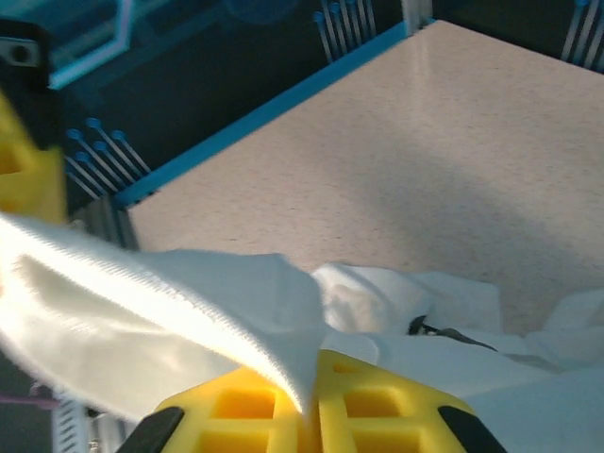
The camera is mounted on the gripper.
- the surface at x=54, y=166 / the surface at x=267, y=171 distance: 0.511 m
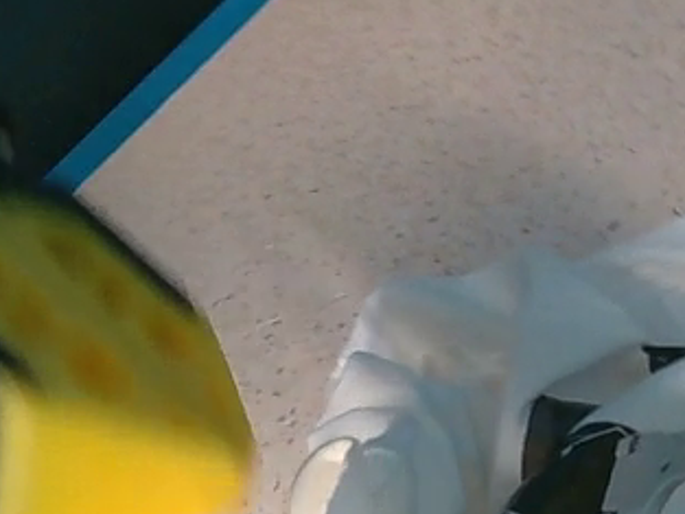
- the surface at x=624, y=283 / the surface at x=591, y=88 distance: 0.126 m
